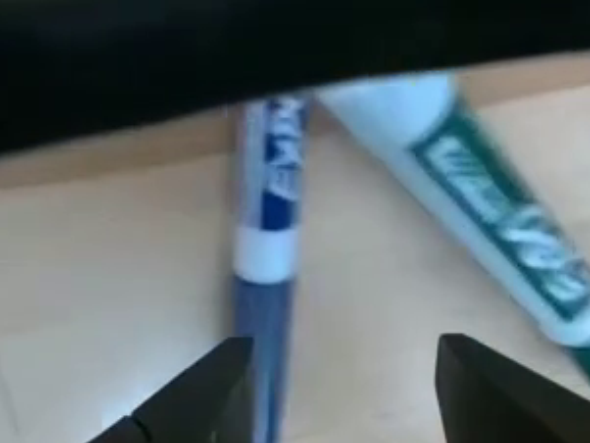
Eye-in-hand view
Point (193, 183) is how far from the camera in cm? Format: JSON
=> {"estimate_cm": 11.2}
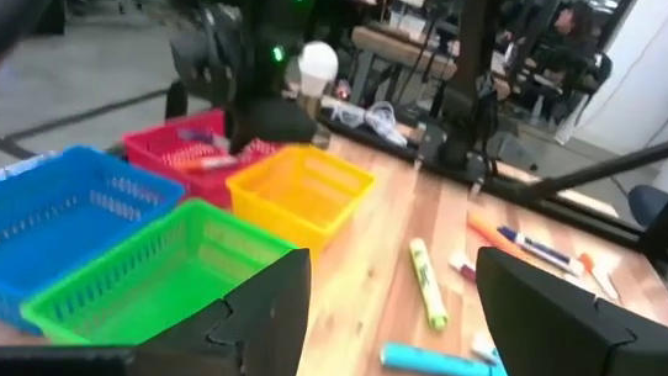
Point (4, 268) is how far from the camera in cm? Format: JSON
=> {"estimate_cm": 31.4}
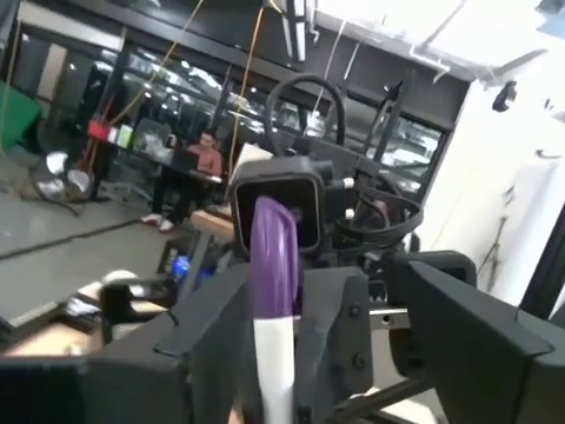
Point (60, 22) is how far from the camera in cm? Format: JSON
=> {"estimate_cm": 447.2}
